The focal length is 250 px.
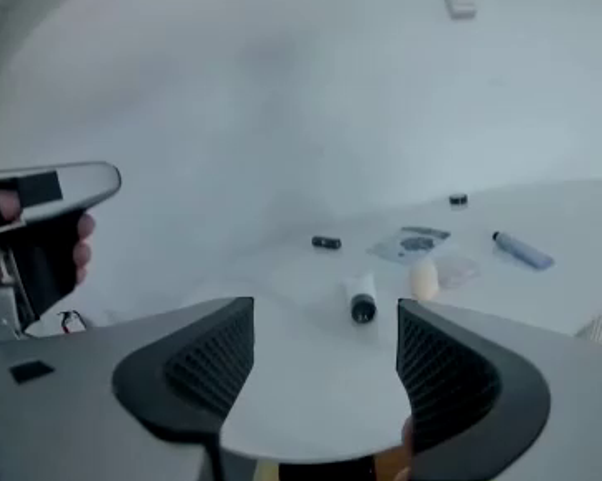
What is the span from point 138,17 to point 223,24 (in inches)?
15.34

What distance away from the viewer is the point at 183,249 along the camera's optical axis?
2.948 ft

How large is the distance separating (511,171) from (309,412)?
818 millimetres

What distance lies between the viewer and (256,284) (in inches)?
19.46

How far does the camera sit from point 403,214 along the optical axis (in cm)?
62.6

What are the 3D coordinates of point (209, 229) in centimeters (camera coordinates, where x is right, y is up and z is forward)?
(-31.1, 3.0, 84.5)

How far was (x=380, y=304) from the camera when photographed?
34.1 cm

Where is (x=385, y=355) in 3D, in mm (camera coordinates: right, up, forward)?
(88, -128, 262)

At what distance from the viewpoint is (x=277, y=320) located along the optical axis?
1.218 ft

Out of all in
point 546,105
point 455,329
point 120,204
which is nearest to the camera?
point 455,329

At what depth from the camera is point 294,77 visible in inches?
24.18

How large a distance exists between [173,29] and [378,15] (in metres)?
0.685

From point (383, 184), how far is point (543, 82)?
0.638 metres

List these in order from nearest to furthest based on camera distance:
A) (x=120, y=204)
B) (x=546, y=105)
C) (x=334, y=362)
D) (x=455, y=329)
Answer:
(x=455, y=329) < (x=334, y=362) < (x=546, y=105) < (x=120, y=204)

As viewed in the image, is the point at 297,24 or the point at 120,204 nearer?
the point at 297,24

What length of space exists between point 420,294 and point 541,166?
2.332 ft

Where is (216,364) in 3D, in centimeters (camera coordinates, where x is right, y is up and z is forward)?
(-2.8, -4.1, 8.0)

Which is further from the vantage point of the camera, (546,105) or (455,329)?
(546,105)

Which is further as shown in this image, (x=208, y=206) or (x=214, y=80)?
(x=208, y=206)

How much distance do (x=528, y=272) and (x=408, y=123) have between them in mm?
505

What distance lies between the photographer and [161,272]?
3.164ft

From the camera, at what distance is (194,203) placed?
82.0cm

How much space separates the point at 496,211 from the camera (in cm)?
48.3
